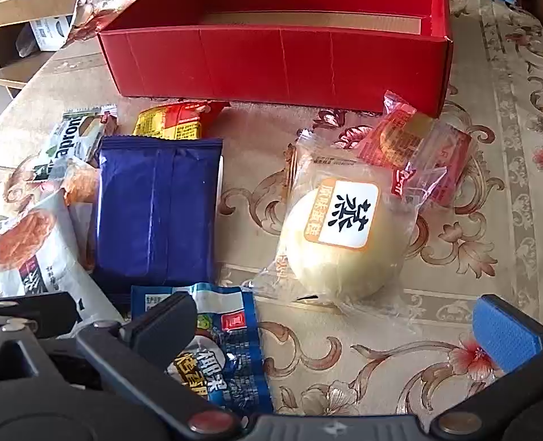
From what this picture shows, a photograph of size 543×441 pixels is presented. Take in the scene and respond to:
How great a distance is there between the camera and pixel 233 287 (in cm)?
23.2

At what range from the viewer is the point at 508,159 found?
0.848ft

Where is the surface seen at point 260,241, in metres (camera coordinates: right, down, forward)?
(-0.006, 0.013, 0.252)

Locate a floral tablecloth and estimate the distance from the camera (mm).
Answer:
(519, 123), 277 mm

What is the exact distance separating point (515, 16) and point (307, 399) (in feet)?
1.42

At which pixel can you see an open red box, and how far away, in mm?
[286,54], 284 mm

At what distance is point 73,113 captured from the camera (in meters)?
0.34

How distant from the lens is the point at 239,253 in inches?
9.79

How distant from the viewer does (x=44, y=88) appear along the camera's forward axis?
40.5cm

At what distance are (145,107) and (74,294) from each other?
0.20 meters

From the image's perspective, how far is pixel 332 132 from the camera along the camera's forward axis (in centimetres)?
29.9

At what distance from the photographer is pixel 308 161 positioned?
27.0cm

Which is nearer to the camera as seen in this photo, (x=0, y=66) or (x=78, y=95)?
(x=78, y=95)

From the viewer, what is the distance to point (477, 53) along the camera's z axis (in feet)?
1.11

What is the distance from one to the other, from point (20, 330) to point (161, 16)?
1.269 feet

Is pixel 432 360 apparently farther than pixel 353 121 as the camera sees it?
No

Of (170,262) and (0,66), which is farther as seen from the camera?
(0,66)

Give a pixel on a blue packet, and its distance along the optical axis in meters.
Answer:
(226,347), 0.205 meters

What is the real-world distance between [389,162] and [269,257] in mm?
87

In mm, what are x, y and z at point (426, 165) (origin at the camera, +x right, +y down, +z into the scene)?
(87, -31, 226)
